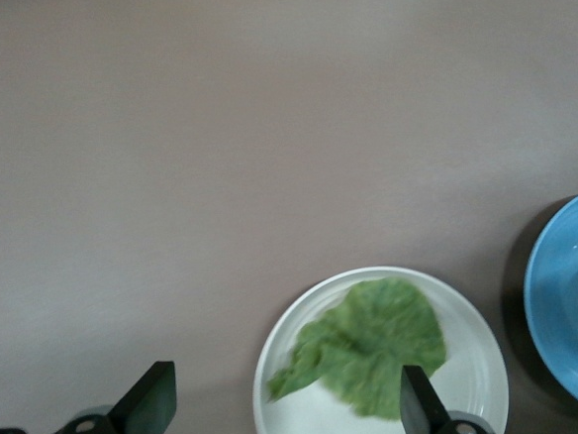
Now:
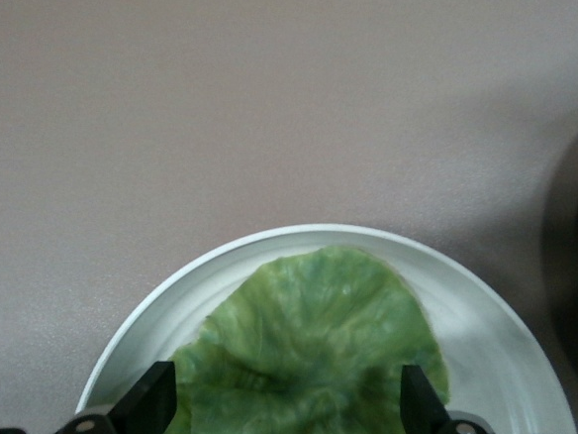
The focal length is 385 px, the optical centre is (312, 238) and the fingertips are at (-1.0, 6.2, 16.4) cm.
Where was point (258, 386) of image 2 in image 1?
[348, 346]
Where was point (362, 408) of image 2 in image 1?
[402, 361]
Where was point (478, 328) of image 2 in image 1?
[463, 325]
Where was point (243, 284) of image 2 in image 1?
[347, 295]
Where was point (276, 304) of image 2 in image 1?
[360, 305]
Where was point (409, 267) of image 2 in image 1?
[430, 291]
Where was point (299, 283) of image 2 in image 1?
[372, 295]
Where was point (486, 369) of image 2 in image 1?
[465, 347]
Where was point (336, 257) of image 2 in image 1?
[393, 283]
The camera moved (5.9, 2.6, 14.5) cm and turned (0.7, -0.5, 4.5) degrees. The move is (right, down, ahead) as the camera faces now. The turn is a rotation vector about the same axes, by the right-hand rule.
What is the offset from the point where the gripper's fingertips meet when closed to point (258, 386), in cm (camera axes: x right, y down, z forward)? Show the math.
In image 1: (348, 346)
Lens distortion: small
Without the rotation = (348, 346) rotated by (-0.7, 0.5, -4.5) degrees = (360, 348)
Parallax in x = 360 - 258 = 102 px
Pixels from centre = 360 - 312 = 48 px
Depth = (focal length · move right - pixels from centre · move ahead) / parallax = (385 · 5.9 - 48 · 14.5) / 102 = (2271.5 - 696) / 102 = 1575.5 / 102 = 15.4 cm
Right of the camera = (x - centre x) · depth / focal length = (258 - 312) · 15.4 / 385 = -2.2 cm
Down from the camera = (y - centre y) · depth / focal length = (386 - 238) · 15.4 / 385 = 5.9 cm
Offset = (right, down, depth) - fingertips = (-2.2, 5.9, 15.4) - (-1.0, 6.2, 16.4) = (-1.2, -0.3, -1.0) cm
Is that point where the fingertips would close? yes
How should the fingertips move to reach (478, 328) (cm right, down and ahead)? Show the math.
In image 1: (463, 325)
Lens distortion: small
Without the rotation = (463, 325) rotated by (-0.7, 0.5, -4.5) degrees = (474, 318)
Parallax in y = 318 - 328 = -10 px
Pixels from centre = 318 - 238 = 80 px
Depth = (focal length · move down - pixels from centre · move ahead) / parallax = (385 · 2.6 - 80 · 14.5) / (-10) = (1001 - 1160) / (-10) = -159 / (-10) = 15.9 cm
Right of the camera = (x - centre x) · depth / focal length = (478 - 312) · 15.9 / 385 = 6.9 cm
Down from the camera = (y - centre y) · depth / focal length = (328 - 238) · 15.9 / 385 = 3.7 cm
Offset = (right, down, depth) - fingertips = (6.9, 3.7, 15.9) - (-1.0, 6.2, 16.4) = (7.9, -2.5, -0.5) cm
Is that point where the fingertips would close? no
